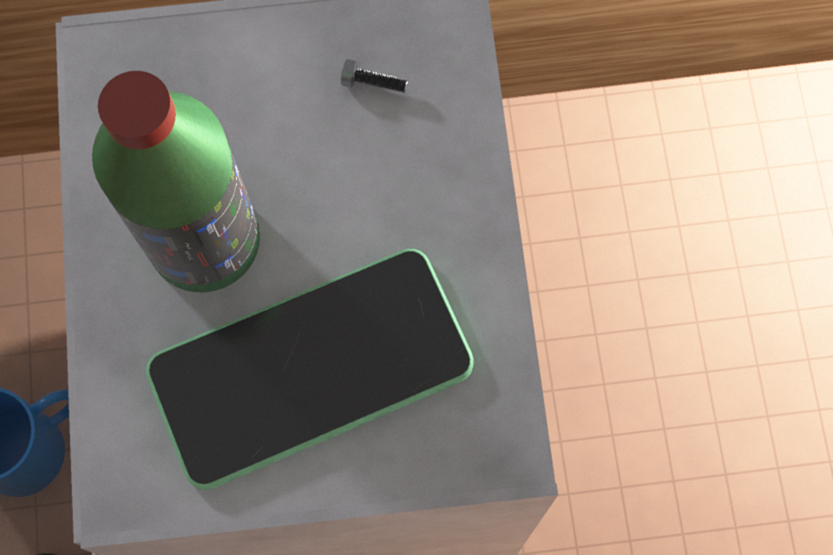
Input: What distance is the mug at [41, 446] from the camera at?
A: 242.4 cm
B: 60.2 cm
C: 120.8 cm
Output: C
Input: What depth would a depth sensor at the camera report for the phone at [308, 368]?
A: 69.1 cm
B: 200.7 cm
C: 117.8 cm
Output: A
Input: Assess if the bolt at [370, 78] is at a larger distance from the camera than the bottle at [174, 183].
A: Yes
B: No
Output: A
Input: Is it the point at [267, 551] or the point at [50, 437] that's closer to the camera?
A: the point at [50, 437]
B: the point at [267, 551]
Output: B
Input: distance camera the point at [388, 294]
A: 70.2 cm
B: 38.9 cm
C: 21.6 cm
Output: A
